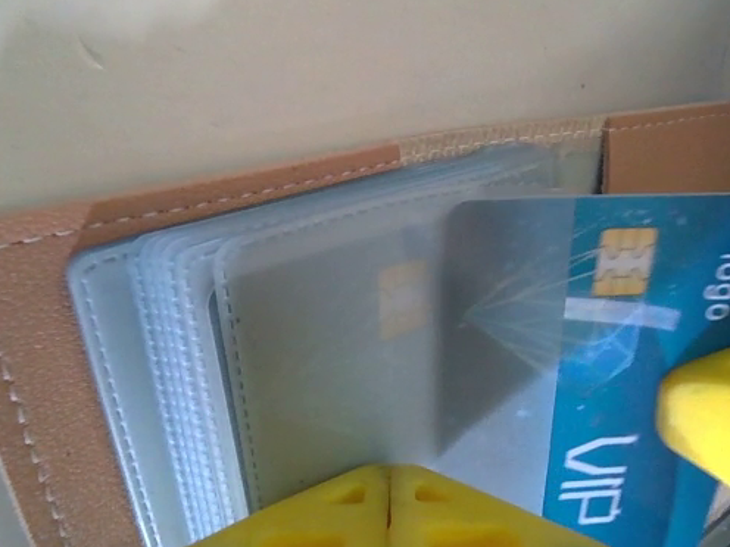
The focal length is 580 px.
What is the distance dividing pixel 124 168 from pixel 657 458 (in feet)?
0.321

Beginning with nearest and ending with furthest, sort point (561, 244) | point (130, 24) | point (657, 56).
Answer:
point (130, 24), point (561, 244), point (657, 56)

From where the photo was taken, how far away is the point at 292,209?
7.3cm

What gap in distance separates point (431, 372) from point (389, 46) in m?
0.048

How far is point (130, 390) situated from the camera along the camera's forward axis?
70 mm

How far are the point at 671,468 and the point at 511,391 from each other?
0.116 ft

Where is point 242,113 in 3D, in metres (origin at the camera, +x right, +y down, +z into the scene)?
(-0.015, -0.020, 0.073)

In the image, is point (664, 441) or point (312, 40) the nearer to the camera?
point (312, 40)

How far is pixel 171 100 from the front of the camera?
2.68 inches

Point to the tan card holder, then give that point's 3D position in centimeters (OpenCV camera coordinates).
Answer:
(12,310), at (-3.8, 0.4, 6.3)

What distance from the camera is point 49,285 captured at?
6.5 centimetres

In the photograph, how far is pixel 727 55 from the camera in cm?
12.7

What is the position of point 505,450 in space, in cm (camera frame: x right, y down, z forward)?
(2.4, 3.1, 9.9)

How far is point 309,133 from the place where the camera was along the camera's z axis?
0.259ft

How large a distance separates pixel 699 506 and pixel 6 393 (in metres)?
0.115

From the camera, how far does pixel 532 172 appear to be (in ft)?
0.306

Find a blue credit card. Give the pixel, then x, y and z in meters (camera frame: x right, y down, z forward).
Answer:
(615, 355), at (0.041, 0.013, 0.094)

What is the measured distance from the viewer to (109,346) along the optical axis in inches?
2.64

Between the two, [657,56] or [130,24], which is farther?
[657,56]
